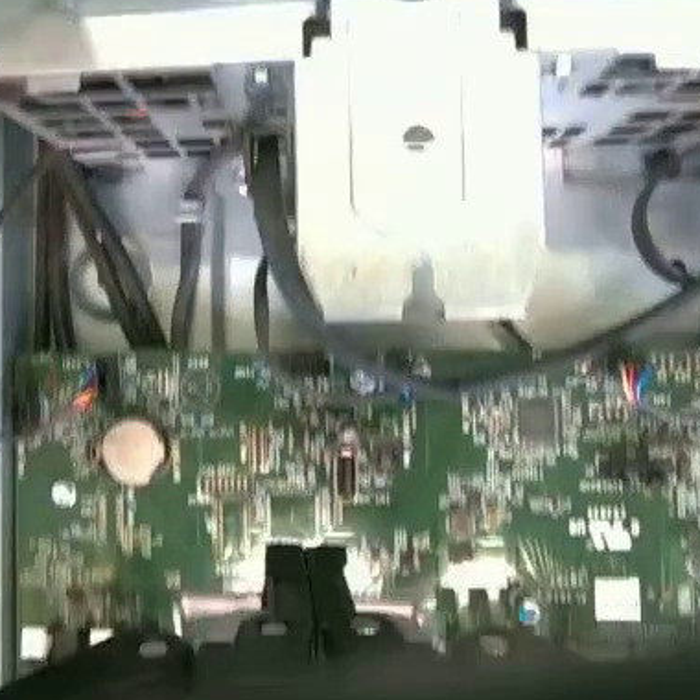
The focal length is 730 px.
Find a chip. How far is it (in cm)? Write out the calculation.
Position in the image: (536, 420)
Edges: (536, 398), (536, 446)
Apparent size = 446 - 398 = 48 px
Actual size: about 1.4 cm
Distance from the camera = focal length * actual size / apparent size = 730 * 1.4 / 48 = 21.3 cm
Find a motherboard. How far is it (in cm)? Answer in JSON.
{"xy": [540, 507], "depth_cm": 21.8}
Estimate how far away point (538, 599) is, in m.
0.217
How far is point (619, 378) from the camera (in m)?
0.213
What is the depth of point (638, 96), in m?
0.177
